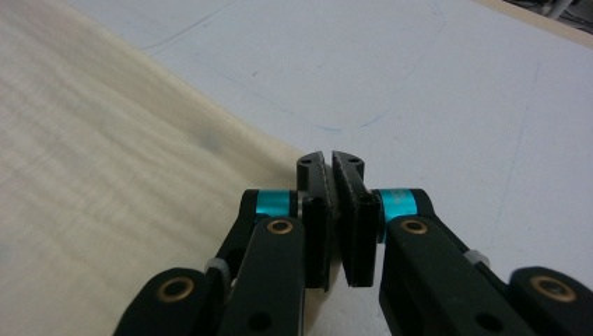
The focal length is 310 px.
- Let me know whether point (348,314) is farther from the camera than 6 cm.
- Yes
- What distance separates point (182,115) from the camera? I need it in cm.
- I'd say 15.5 cm.
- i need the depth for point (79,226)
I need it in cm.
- It's 11.9 cm away.
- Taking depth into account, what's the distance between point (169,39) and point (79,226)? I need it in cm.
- Roughly 12.2 cm in a straight line.
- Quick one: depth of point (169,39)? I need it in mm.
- 186 mm, roughly.
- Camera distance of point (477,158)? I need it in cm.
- About 15.8 cm from the camera.
